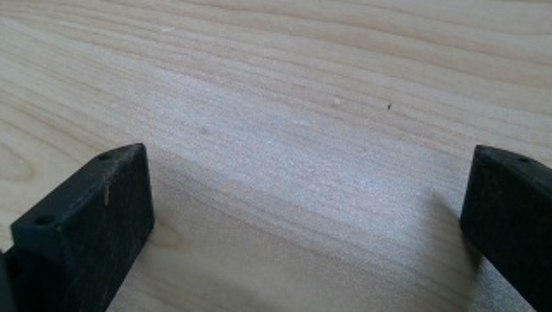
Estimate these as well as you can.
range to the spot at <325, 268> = 0.096 metres
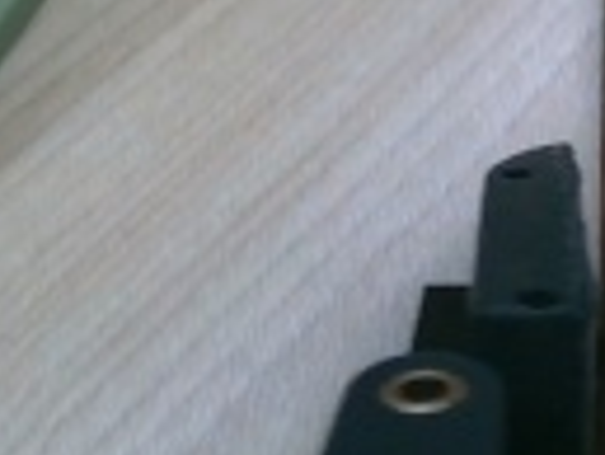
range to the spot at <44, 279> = 0.125 metres
